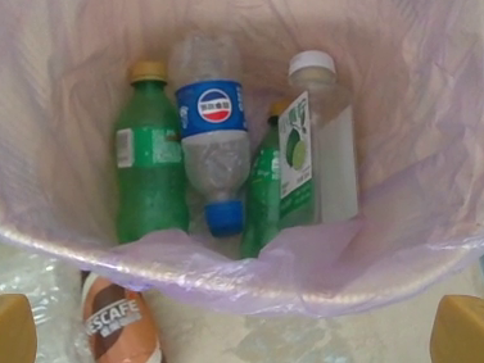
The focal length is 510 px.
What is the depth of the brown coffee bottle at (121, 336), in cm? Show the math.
Physical size: about 5.6 cm
Opposite edges: (89, 347), (157, 325)
Size in pixels = sqrt((157 - 89)^2 + (347 - 325)^2) = 71 px
Depth = focal length * physical size / size in pixels = 510 * 5.6 / 71 = 40.2 cm
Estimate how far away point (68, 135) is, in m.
0.345
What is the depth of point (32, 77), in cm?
28.9
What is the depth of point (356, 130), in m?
0.412
